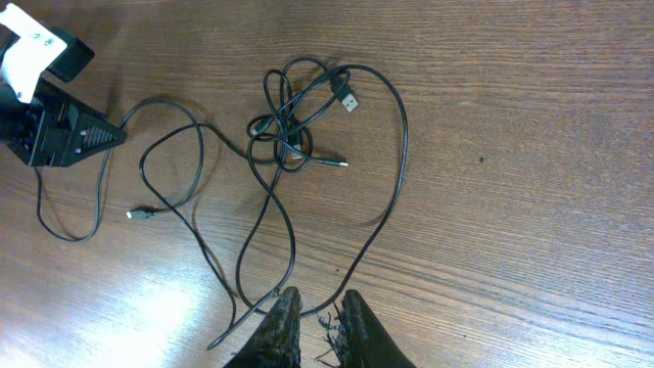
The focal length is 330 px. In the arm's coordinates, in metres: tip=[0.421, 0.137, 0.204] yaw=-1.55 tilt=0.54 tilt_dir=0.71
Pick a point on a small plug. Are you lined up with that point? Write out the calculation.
Small plug: at (143, 213)
Going straight down, the gripper lands at: (411, 220)
Offset right in the picture ≈ -0.317 m
Offset up in the picture ≈ -0.008 m (as if seen from straight overhead; perspective puts the point's pixel above the landing spot)
Picture right, in the arm's axes = (cos(yaw), sin(yaw)) = (cos(-1.55), sin(-1.55)) = (0.021, -1.000)
Picture up, in the arm's axes = (-sin(yaw), cos(yaw)) = (1.000, 0.021)
Move = offset right × picture right + offset up × picture up = -0.317 × (0.021, -1.000) + (-0.008) × (1.000, 0.021) = (-0.015, 0.317) m
Target = tip + move = (0.421, 0.137) + (-0.015, 0.317) = (0.406, 0.454) m
Length of the move = √((-0.015)² + 0.317²) = 0.317 m
Lined up (within 0.02 m)? 0.317 ≥ 0.02, so no
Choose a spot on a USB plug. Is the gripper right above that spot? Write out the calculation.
USB plug: at (348, 102)
Going straight down, the gripper lands at: (411, 220)
Offset right in the picture ≈ -0.056 m
Offset up in the picture ≈ 0.106 m
Picture right, in the arm's axes = (cos(yaw), sin(yaw)) = (cos(-1.55), sin(-1.55)) = (0.021, -1.000)
Picture up, in the arm's axes = (-sin(yaw), cos(yaw)) = (1.000, 0.021)
Move = offset right × picture right + offset up × picture up = -0.056 × (0.021, -1.000) + 0.106 × (1.000, 0.021) = (0.105, 0.058) m
Target = tip + move = (0.421, 0.137) + (0.105, 0.058) = (0.526, 0.195) m
Length of the move = √(0.105² + 0.058²) = 0.120 m
Lined up (within 0.02 m)? 0.120 ≥ 0.02, so no
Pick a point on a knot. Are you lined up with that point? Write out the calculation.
Knot: at (291, 133)
Going straight down, the gripper lands at: (411, 220)
Offset right in the picture ≈ -0.113 m
Offset up in the picture ≈ 0.079 m
Picture right, in the arm's axes = (cos(yaw), sin(yaw)) = (cos(-1.55), sin(-1.55)) = (0.021, -1.000)
Picture up, in the arm's axes = (-sin(yaw), cos(yaw)) = (1.000, 0.021)
Move = offset right × picture right + offset up × picture up = -0.113 × (0.021, -1.000) + 0.079 × (1.000, 0.021) = (0.077, 0.115) m
Target = tip + move = (0.421, 0.137) + (0.077, 0.115) = (0.498, 0.252) m
Length of the move = √(0.077² + 0.115²) = 0.138 m
Lined up (within 0.02 m)? 0.138 ≥ 0.02, so no
